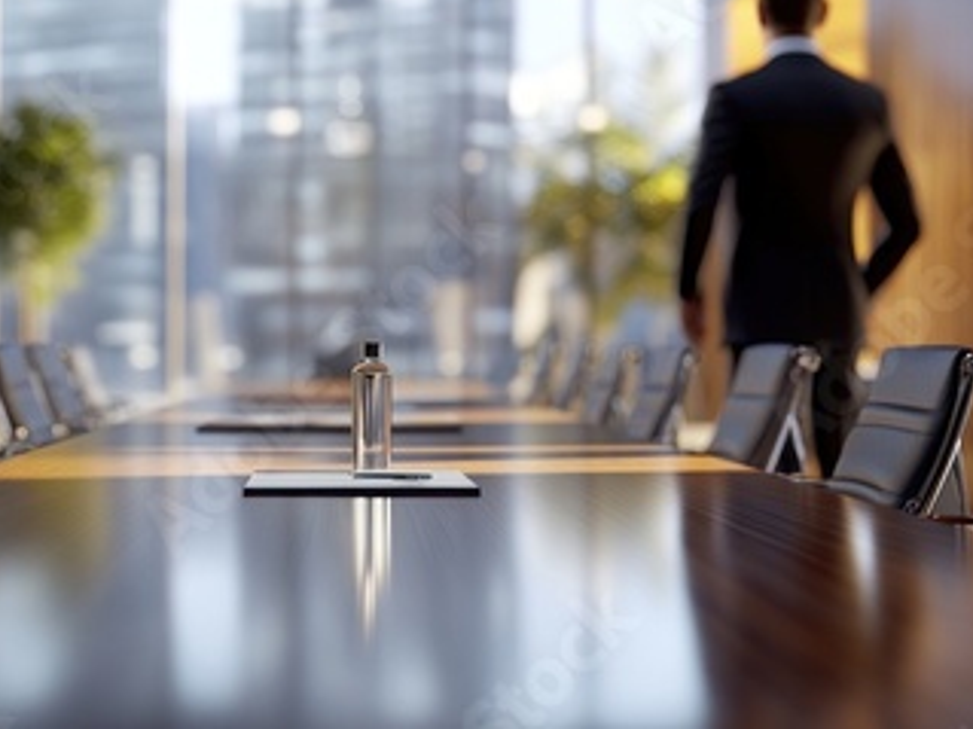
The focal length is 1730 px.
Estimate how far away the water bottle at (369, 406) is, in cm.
239.5
